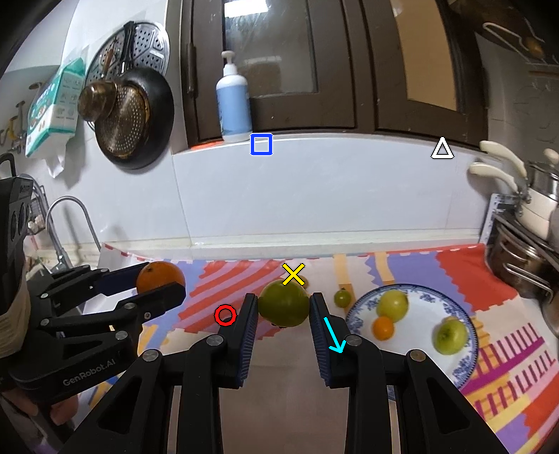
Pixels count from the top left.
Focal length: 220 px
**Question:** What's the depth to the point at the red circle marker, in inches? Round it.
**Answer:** The camera is 13 in from the point at the red circle marker.

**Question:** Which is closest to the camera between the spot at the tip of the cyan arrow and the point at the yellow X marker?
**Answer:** Pretty sure it's the spot at the tip of the cyan arrow.

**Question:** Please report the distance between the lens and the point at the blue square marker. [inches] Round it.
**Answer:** That's 14 in.

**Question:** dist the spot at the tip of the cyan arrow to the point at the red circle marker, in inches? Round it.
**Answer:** My estimate is 12 in.

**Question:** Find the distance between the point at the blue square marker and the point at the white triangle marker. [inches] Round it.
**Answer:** Close to 14 in.

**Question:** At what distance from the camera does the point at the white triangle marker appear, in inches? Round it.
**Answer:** It's about 13 in away.

